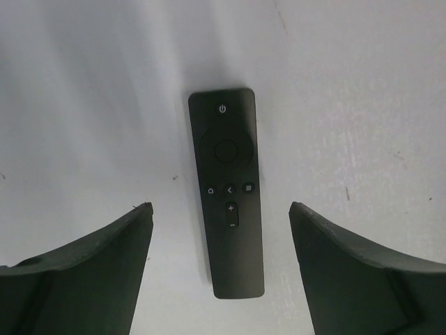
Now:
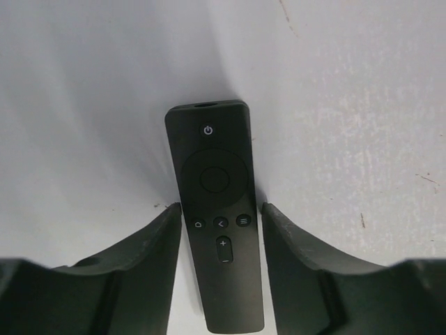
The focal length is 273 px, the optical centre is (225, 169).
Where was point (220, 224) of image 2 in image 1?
[229, 190]
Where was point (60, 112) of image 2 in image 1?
[103, 96]
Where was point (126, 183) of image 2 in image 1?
[151, 158]
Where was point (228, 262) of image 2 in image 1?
[235, 226]
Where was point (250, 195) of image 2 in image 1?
[254, 166]
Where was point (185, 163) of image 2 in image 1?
[203, 137]
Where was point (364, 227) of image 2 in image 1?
[349, 200]
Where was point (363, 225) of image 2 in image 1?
[348, 198]
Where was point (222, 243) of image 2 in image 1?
[230, 208]
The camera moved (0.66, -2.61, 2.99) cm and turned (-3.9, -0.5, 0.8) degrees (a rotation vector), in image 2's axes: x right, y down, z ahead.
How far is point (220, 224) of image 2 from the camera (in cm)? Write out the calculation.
Same point in image 1: (229, 190)
Lens distortion: small
Corrected for the turn = (229, 190) rotated by (3.9, 0.5, -0.8) degrees = (232, 171)
Shift in y = 171 - 224 = -53 px
Pixels from centre = 171 - 169 = 2 px
Depth = (focal length * move down - pixels from centre * move ahead) / shift = (273 * (-2.61) - 2 * 2.99) / (-53) = (-712.53 - 5.98) / (-53) = -718.51 / (-53) = 13.6 cm
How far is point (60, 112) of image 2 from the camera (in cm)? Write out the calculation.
Same point in image 1: (103, 96)
Lens distortion: small
Corrected for the turn = (103, 96) rotated by (3.9, 0.5, -0.8) degrees = (102, 78)
Shift in x = 102 - 60 = 42 px
Pixels from centre = 102 - 225 = -123 px
Depth = (focal length * move right - pixels from centre * move ahead) / shift = (273 * 0.66 - (-123) * 2.99) / 42 = (180.18 - (-367.77)) / 42 = 547.95 / 42 = 13.0 cm
